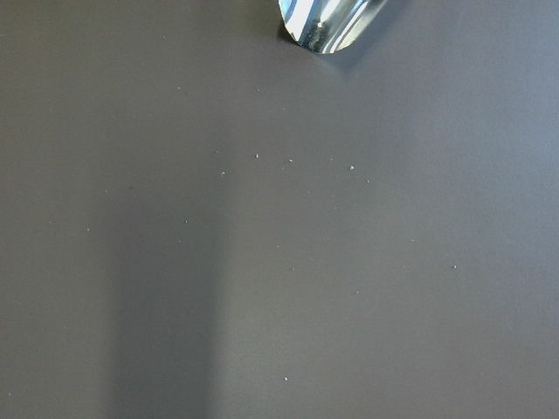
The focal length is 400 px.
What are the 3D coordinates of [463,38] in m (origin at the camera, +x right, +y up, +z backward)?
(0.153, 0.142, -0.338)

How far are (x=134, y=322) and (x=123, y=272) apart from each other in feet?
0.143

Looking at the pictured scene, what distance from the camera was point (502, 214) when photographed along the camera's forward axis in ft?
1.122

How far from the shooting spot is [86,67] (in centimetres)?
33.8

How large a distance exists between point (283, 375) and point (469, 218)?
0.207m

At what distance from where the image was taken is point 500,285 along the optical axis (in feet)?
1.128

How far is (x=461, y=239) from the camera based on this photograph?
343 millimetres

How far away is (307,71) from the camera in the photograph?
0.339 metres

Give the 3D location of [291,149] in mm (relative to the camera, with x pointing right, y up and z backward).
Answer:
(9, 49, -341)

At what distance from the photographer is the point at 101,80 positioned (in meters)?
0.338

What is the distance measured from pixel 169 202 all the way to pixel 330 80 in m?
0.170

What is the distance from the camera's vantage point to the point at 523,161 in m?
0.341

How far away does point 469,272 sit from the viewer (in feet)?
1.127

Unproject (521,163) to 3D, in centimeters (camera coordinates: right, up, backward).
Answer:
(20.4, 3.8, -34.1)

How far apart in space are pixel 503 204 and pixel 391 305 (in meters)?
0.127

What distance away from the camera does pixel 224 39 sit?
0.338 metres

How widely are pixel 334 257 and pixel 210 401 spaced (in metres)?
0.163
